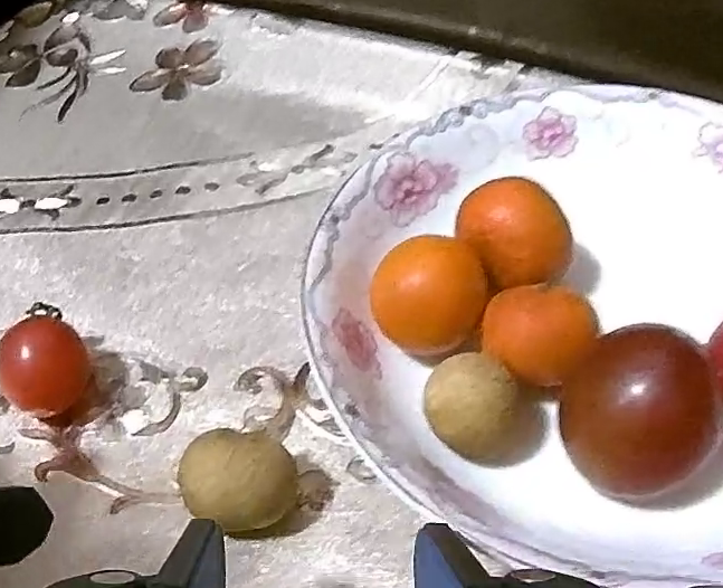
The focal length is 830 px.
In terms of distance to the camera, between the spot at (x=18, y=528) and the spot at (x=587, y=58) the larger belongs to the spot at (x=587, y=58).
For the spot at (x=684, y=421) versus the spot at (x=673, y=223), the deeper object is the spot at (x=673, y=223).
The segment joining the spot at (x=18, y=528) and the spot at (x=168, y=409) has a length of 0.076 m.
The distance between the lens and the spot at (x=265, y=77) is 0.338 m.
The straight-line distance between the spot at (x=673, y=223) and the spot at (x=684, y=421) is 0.103 m.
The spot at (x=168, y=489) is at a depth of 0.212 m.
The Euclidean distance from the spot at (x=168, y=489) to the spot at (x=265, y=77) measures 0.190 m.
